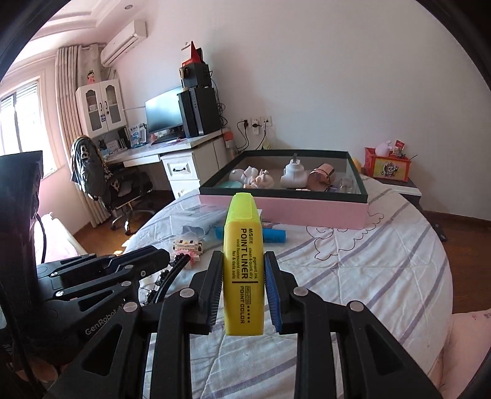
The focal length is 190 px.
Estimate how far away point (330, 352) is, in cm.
4.4
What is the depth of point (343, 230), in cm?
25.5
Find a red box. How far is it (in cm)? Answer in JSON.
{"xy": [392, 168], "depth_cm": 94.2}
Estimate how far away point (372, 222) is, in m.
0.254
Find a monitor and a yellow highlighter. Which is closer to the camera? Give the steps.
Monitor: pixel (162, 110), depth ≈ 146.6 cm
Yellow highlighter: pixel (242, 240), depth ≈ 11.8 cm
Compare the depths: 11.8 < 146.6
Closer: yellow highlighter
